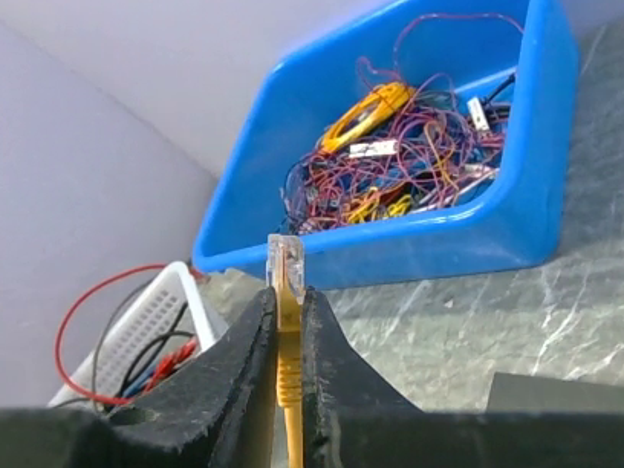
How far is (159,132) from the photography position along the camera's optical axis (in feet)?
3.296

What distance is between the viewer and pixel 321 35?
2.367 ft

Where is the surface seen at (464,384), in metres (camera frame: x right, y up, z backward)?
(0.124, -0.122, -0.488)

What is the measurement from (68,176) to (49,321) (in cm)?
21.5

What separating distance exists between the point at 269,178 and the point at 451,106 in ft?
0.755

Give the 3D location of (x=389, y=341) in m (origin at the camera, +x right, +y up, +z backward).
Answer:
(0.073, -0.102, -0.570)

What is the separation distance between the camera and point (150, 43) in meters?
0.822

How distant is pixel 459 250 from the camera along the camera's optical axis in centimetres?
48.4

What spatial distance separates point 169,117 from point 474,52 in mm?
516

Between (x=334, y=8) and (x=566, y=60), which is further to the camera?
(x=334, y=8)

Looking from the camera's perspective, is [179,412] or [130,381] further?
[130,381]

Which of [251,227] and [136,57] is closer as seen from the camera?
[251,227]

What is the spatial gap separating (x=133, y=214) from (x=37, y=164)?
161 mm

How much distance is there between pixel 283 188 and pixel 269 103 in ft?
0.366

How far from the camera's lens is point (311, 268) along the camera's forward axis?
0.602 metres

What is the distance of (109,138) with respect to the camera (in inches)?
37.28

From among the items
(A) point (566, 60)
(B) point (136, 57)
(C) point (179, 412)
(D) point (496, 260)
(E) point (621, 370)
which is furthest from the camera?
(B) point (136, 57)

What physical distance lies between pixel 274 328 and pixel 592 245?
420 millimetres

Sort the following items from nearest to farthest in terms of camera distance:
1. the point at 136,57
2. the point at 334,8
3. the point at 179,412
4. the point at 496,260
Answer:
1. the point at 179,412
2. the point at 496,260
3. the point at 334,8
4. the point at 136,57

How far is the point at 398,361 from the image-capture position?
21.64 inches

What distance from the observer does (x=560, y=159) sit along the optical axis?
50.6 cm

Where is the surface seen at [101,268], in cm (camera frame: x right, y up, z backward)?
(-31.5, -5.2, -90.0)

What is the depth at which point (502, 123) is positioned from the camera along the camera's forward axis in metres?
0.592
